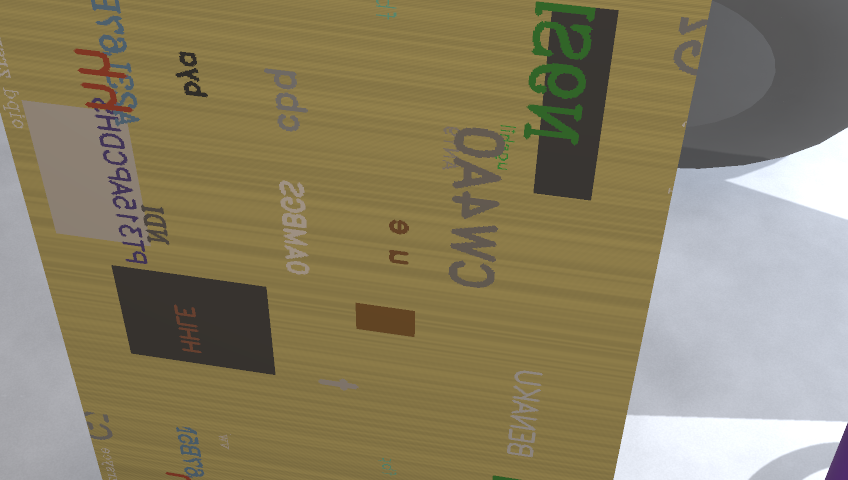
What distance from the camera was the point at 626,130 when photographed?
29.4cm

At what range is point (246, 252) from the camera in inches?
13.68

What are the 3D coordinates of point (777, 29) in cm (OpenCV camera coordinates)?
(21.0, -12.5, 70.3)

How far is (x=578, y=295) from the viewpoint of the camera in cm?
33.5

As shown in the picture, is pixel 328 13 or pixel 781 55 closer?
pixel 328 13

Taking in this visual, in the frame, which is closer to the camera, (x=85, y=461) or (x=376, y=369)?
(x=376, y=369)

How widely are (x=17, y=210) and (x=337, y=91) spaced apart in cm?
33.2

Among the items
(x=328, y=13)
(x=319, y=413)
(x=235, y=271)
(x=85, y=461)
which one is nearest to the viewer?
(x=328, y=13)

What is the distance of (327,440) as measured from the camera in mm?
401

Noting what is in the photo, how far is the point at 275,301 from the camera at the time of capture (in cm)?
35.9

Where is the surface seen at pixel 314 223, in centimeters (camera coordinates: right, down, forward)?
(-3.1, -0.5, 33.5)

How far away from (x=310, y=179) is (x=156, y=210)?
0.166 feet

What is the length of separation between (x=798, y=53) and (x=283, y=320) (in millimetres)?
431

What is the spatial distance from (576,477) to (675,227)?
0.723 feet

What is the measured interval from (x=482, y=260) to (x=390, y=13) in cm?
8.1

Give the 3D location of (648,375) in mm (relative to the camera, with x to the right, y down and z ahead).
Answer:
(97, 58, 509)

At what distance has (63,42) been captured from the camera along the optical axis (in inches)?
12.11

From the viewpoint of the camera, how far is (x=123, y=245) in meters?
0.355

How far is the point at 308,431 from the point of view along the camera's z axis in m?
0.400

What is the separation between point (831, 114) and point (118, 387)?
1.325ft

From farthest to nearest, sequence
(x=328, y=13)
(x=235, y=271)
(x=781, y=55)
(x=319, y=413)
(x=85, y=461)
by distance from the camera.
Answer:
(x=781, y=55) > (x=85, y=461) > (x=319, y=413) > (x=235, y=271) > (x=328, y=13)

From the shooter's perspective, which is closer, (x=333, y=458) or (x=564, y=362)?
(x=564, y=362)

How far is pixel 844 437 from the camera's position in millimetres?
404
